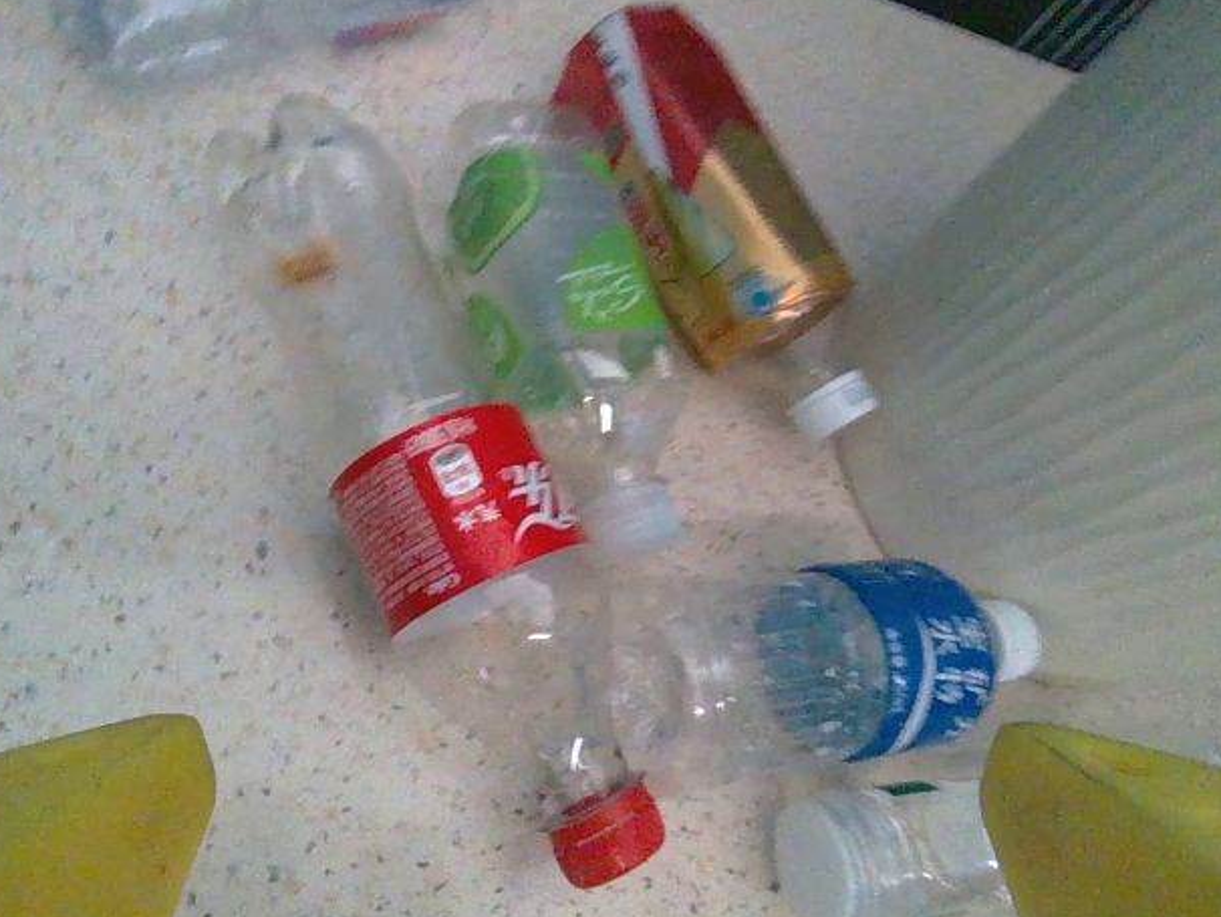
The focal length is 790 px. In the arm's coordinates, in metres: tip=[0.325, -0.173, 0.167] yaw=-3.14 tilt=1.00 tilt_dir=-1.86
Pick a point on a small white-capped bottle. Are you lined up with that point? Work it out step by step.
Small white-capped bottle: pixel (871, 861)
Spot straight below the gripper: (377, 817)
Gap right in the picture ≈ 0.138 m
Gap up in the picture ≈ -0.010 m
Picture right, in the arm's axes = (cos(yaw), sin(yaw)) = (cos(-3.14), sin(-3.14)) = (-1.000, -0.002)
Picture up, in the arm's axes = (-sin(yaw), cos(yaw)) = (0.002, -1.000)
Move = gap right × picture right + gap up × picture up = 0.138 × (-1.000, -0.002) + (-0.010) × (0.002, -1.000) = (-0.138, 0.010) m
Goal = tip + move = (0.325, -0.173) + (-0.138, 0.010) = (0.187, -0.163) m
Length of the move = √((-0.138)² + 0.010²) = 0.138 m
Lined up (within 0.02 m)? 0.138 ≥ 0.02, so no
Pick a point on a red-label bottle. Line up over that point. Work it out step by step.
Red-label bottle: pixel (456, 527)
Spot straight below the gripper: (377, 817)
Gap right in the picture ≈ 0.002 m
Gap up in the picture ≈ 0.065 m
Picture right, in the arm's axes = (cos(yaw), sin(yaw)) = (cos(-3.14), sin(-3.14)) = (-1.000, -0.002)
Picture up, in the arm's axes = (-sin(yaw), cos(yaw)) = (0.002, -1.000)
Move = gap right × picture right + gap up × picture up = 0.002 × (-1.000, -0.002) + 0.065 × (0.002, -1.000) = (-0.002, -0.065) m
Goal = tip + move = (0.325, -0.173) + (-0.002, -0.065) = (0.323, -0.238) m
Length of the move = √((-0.002)² + (-0.065)²) = 0.065 m
Already lined up (within 0.02 m)? 0.065 ≥ 0.02, so no
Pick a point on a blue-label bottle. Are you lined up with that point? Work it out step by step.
Blue-label bottle: pixel (857, 666)
Spot straight below the gripper: (377, 817)
Gap right in the picture ≈ 0.129 m
Gap up in the picture ≈ 0.044 m
Picture right, in the arm's axes = (cos(yaw), sin(yaw)) = (cos(-3.14), sin(-3.14)) = (-1.000, -0.002)
Picture up, in the arm's axes = (-sin(yaw), cos(yaw)) = (0.002, -1.000)
Move = gap right × picture right + gap up × picture up = 0.129 × (-1.000, -0.002) + 0.044 × (0.002, -1.000) = (-0.129, -0.044) m
Goal = tip + move = (0.325, -0.173) + (-0.129, -0.044) = (0.196, -0.217) m
Length of the move = √((-0.129)² + (-0.044)²) = 0.136 m
Lined up (within 0.02 m)? 0.136 ≥ 0.02, so no
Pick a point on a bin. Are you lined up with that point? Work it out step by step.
Bin: pixel (1078, 394)
Spot straight below the gripper: (377, 817)
Gap right in the picture ≈ 0.176 m
Gap up in the picture ≈ 0.118 m
Picture right, in the arm's axes = (cos(yaw), sin(yaw)) = (cos(-3.14), sin(-3.14)) = (-1.000, -0.002)
Picture up, in the arm's axes = (-sin(yaw), cos(yaw)) = (0.002, -1.000)
Move = gap right × picture right + gap up × picture up = 0.176 × (-1.000, -0.002) + 0.118 × (0.002, -1.000) = (-0.176, -0.118) m
Goal = tip + move = (0.325, -0.173) + (-0.176, -0.118) = (0.149, -0.291) m
Length of the move = √((-0.176)² + (-0.118)²) = 0.212 m
Lined up (within 0.02 m)? 0.212 ≥ 0.02, so no
